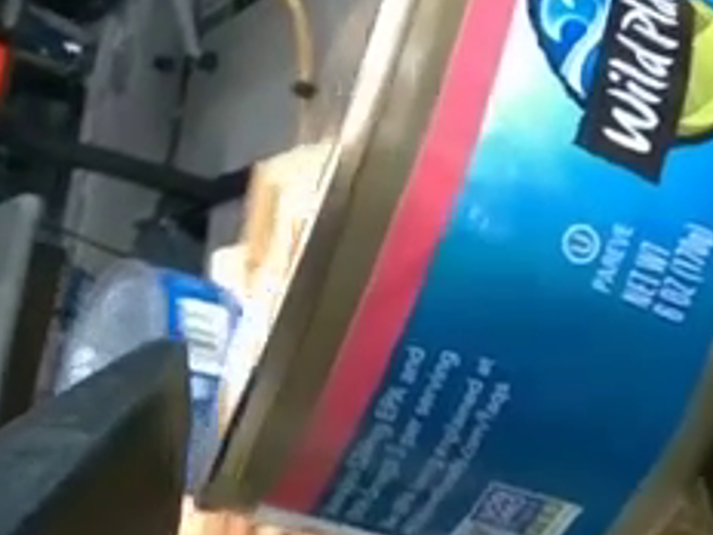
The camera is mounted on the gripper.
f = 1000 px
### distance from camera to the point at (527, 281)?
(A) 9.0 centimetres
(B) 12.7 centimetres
(A) 9.0 centimetres

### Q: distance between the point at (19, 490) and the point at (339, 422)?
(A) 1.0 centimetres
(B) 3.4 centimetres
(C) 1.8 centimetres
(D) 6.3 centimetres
(B) 3.4 centimetres

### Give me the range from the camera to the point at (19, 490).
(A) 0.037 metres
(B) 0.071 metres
(B) 0.071 metres

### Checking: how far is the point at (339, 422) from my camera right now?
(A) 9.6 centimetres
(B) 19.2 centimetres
(A) 9.6 centimetres

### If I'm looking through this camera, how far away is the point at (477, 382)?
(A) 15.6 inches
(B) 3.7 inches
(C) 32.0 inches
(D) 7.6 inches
(B) 3.7 inches

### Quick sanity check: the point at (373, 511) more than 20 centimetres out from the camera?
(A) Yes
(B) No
(B) No

